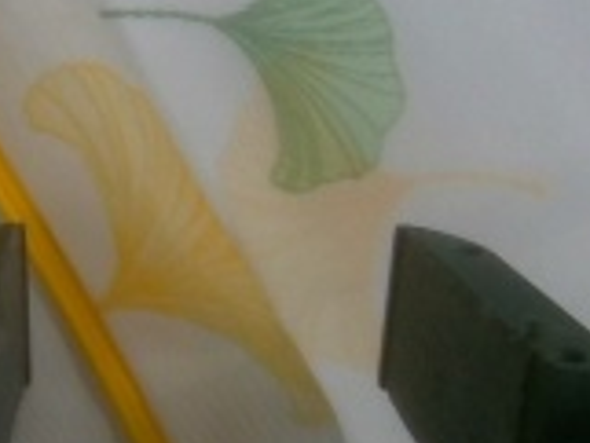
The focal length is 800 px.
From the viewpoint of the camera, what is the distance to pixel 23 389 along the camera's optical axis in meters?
0.096

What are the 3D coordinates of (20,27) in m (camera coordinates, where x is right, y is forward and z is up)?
(-0.043, 0.119, 0.030)

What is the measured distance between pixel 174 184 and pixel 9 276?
0.137 feet

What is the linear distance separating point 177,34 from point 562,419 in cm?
8.5

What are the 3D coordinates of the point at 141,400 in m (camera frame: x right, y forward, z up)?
(-0.023, 0.114, -0.026)

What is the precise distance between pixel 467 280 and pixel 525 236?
6.5cm

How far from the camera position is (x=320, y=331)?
0.127m

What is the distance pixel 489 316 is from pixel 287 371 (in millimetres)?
48

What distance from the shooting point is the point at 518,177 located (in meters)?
0.151

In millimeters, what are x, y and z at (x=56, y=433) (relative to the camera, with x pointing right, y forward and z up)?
(-33, 108, -30)

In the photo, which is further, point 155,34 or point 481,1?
point 481,1

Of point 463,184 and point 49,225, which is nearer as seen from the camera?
point 49,225

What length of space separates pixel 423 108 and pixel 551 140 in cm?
2.6

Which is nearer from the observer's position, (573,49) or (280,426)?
(280,426)

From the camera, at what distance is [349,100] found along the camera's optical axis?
0.464ft

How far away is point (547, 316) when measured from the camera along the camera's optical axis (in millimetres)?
81

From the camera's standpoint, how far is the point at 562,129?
0.519 ft

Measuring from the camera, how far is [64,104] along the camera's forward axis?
0.118 m

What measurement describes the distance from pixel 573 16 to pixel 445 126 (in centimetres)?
4.0

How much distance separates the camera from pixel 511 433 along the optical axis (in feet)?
0.253

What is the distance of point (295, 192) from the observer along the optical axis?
5.19 inches
